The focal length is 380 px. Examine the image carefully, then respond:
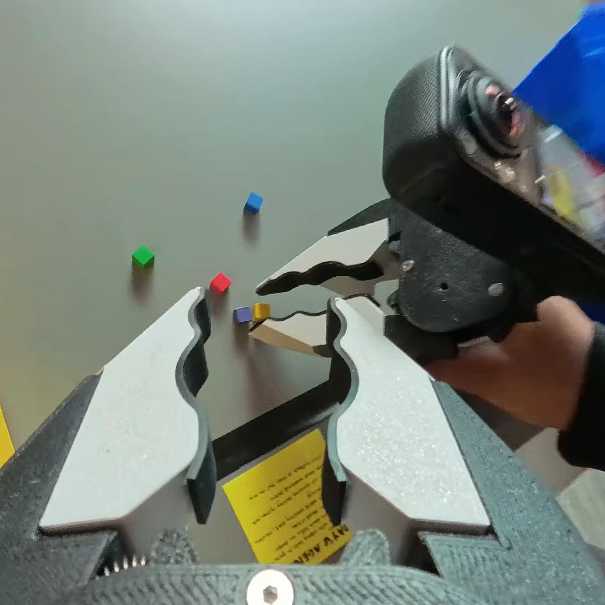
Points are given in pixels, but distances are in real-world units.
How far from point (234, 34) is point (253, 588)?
378 mm

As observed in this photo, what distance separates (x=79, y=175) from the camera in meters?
0.250

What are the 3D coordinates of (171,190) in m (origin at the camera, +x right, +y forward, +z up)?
(-0.094, 0.272, 0.077)

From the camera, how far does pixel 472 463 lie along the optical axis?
0.073m

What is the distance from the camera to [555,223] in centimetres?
12.0

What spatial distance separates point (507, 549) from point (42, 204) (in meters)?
0.284

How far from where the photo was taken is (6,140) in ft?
0.782

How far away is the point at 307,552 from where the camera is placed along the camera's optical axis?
0.241m

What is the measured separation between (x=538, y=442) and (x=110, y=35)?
1.536 feet

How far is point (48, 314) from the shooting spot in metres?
0.221

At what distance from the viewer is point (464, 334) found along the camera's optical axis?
0.173 m

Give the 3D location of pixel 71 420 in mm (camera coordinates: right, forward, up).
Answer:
(-49, 76, -25)

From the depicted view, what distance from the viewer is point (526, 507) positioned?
0.065 m

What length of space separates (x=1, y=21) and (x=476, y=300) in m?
0.341

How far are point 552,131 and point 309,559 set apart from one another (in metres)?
0.261

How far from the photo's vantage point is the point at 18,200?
0.760 ft

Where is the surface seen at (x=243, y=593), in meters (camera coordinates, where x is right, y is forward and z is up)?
(-0.008, 0.046, -0.039)

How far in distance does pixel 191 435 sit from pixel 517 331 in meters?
0.175
